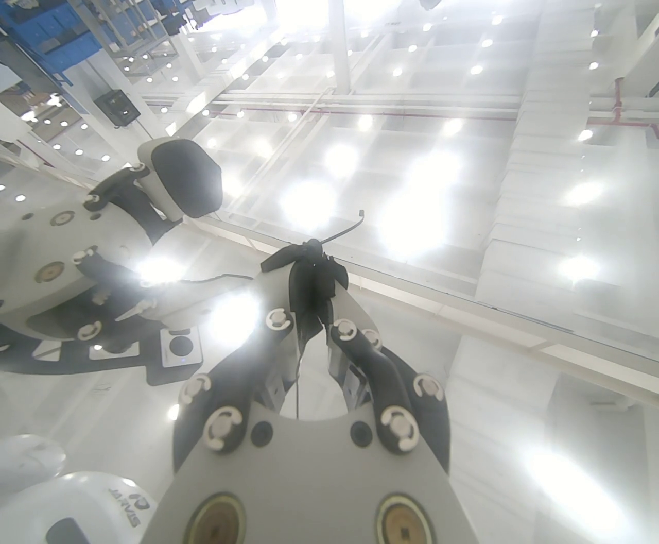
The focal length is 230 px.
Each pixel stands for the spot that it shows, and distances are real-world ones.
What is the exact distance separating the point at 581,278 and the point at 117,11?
8.97 metres

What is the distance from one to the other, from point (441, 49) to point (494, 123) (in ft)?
9.03

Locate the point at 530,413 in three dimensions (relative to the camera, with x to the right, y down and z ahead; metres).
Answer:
(4.479, 3.003, 4.829)

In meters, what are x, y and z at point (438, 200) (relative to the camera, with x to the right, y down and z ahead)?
(2.904, -1.676, 5.491)

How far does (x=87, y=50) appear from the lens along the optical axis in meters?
4.04

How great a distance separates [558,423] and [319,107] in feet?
31.28

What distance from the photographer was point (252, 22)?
232.59 inches

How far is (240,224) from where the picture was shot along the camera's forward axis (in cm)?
636.8

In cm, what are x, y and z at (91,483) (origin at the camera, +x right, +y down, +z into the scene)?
(-33.3, 31.5, 34.0)

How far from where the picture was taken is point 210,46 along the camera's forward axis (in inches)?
234.13

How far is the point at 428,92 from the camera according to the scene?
6236 millimetres

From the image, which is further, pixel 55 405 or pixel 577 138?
pixel 55 405

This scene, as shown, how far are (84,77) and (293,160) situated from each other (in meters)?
4.34

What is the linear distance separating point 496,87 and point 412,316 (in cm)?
596.4

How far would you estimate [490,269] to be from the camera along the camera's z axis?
14.715 feet

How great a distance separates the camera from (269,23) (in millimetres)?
6162

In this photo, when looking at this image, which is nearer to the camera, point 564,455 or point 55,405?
point 564,455

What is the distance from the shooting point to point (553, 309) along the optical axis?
13.084 ft

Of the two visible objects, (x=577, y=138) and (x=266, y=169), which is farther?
(x=266, y=169)

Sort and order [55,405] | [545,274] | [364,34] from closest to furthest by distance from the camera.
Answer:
[545,274]
[55,405]
[364,34]

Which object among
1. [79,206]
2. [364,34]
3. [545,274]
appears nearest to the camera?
[79,206]

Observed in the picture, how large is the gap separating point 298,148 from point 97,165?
5.11m

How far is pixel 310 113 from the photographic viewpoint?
6879 millimetres
